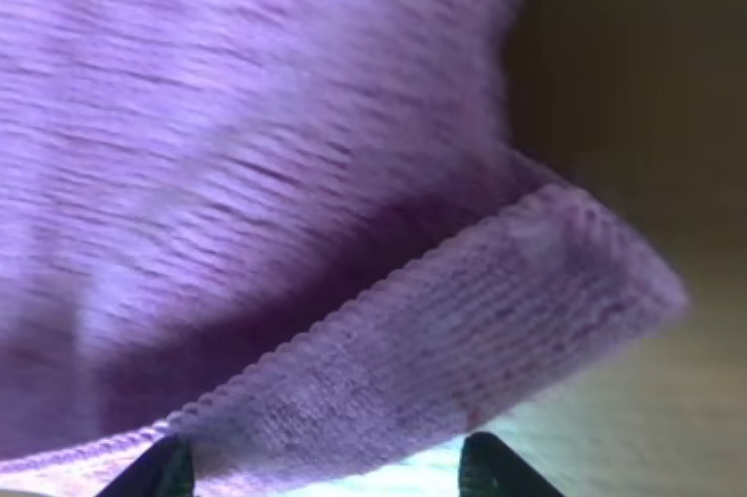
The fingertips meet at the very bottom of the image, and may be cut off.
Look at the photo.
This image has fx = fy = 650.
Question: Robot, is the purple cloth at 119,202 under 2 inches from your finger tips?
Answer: no

